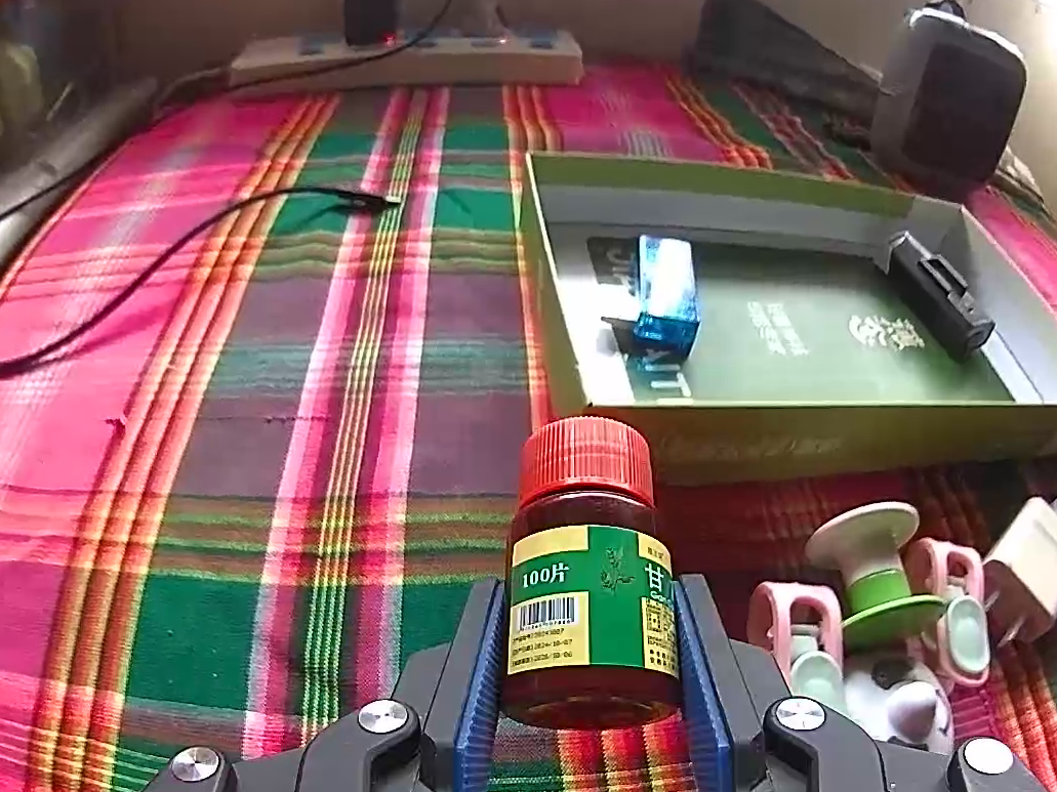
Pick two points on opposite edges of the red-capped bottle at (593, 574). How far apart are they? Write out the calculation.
Real span ≈ 3.0 cm
Opposite edges: (505, 572), (673, 576)
Span in pixels = √((673 − 505)² + (576 − 572)²) = 168 px
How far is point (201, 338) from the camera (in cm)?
20.4
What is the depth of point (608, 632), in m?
0.095
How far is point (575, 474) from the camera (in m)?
0.117
